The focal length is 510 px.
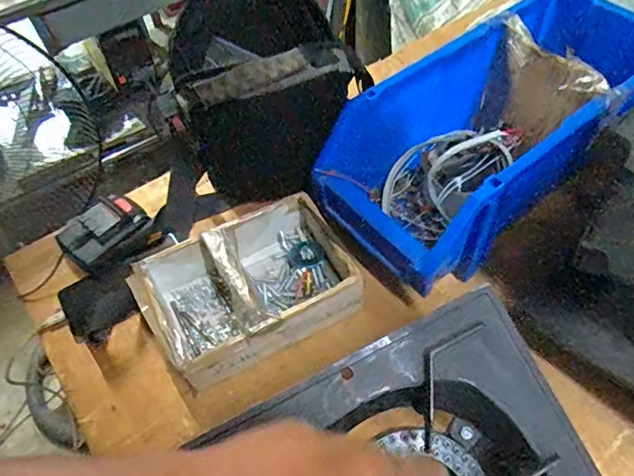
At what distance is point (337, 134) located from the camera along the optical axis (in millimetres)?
590

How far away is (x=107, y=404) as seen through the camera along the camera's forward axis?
56.8cm

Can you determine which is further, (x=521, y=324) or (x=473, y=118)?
(x=473, y=118)

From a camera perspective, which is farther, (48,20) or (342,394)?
(48,20)

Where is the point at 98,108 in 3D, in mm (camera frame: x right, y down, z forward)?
(-787, -465, 1833)

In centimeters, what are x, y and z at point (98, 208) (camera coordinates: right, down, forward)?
(-29.1, -4.0, 67.8)

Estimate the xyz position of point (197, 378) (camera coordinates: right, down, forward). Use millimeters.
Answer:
(-128, 150, 544)

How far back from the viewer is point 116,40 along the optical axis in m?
1.642

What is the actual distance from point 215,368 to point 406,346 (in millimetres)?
221

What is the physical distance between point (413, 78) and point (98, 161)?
1437 millimetres

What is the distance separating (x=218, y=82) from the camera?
50.0 cm

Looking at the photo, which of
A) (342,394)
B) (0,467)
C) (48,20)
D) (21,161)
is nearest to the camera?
(0,467)

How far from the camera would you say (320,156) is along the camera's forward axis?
60.5cm

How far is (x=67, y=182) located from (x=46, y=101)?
0.323 meters

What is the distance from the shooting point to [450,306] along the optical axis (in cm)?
44.1

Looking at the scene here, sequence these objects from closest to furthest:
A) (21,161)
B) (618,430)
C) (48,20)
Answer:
(618,430) → (48,20) → (21,161)

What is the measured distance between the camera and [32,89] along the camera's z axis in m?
1.823

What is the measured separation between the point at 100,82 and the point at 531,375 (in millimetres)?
1748

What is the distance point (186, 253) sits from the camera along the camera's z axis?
605mm

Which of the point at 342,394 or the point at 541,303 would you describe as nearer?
the point at 342,394

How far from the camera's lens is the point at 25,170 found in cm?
170.7

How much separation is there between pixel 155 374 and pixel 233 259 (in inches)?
6.45

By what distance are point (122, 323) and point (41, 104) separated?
4.947ft
